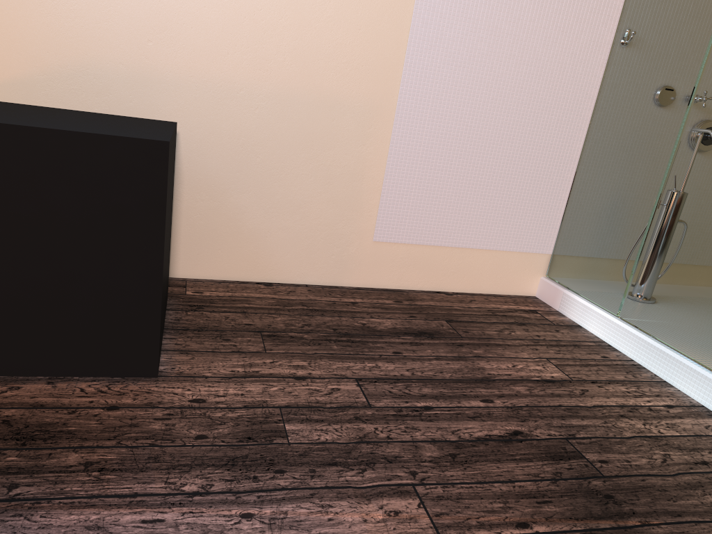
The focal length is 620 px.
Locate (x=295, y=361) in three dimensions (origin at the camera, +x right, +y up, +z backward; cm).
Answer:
(-23, -26, -230)

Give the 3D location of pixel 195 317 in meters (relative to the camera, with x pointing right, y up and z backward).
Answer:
(-0.67, -0.11, -2.59)

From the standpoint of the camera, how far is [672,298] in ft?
8.60

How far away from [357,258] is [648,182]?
1.43 meters

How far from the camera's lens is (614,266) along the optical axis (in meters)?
2.99

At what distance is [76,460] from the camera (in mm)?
1569

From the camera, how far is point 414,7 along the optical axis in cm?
288

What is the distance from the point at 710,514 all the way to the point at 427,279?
1.90 metres

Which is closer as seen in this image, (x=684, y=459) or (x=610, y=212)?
(x=684, y=459)

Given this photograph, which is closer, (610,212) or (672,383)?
(672,383)

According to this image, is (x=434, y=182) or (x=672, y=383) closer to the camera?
(x=672, y=383)

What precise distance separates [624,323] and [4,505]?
2.56 metres

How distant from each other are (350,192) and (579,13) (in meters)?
1.44

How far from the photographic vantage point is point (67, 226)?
5.85 feet

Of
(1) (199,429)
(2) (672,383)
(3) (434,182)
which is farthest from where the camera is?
(3) (434,182)

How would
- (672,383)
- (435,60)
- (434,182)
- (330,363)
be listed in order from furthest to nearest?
(434,182) > (435,60) > (672,383) > (330,363)

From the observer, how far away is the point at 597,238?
3.13 metres

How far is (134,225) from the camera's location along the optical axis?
183 cm

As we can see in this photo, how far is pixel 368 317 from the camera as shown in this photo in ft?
9.41

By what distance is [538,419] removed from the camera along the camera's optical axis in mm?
2118

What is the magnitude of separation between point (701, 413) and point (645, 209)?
960 millimetres

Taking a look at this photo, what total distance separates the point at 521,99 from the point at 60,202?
2.29 metres

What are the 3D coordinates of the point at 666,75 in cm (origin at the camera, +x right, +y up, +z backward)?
(139, 97, -276)
